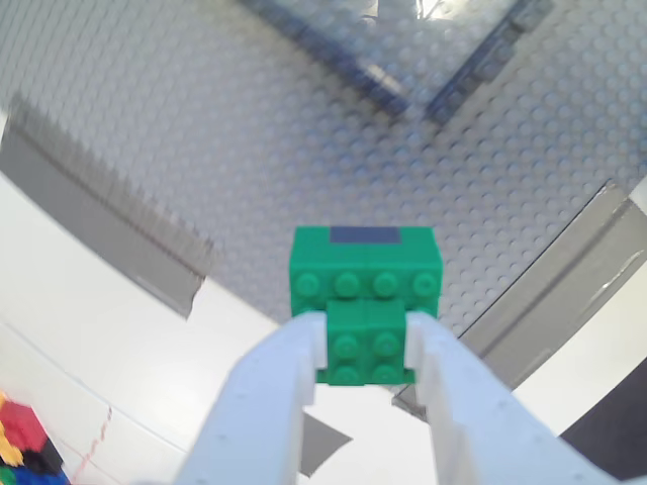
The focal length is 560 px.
Question: what is distance of pixel (245,157) to the camera
Measure in inches.
Answer: ~9.0 inches

Question: Compute the depth of pixel (125,107) in camera coordinates. Measure in inches.
Answer: ~8.8 inches

Question: Can you tell me which is farther away, pixel (408,171) or pixel (583,363)?
Answer: Pixel (583,363)

Question: Estimate the distance from the camera to pixel (345,403). Measure in inches.
Answer: ~11.3 inches

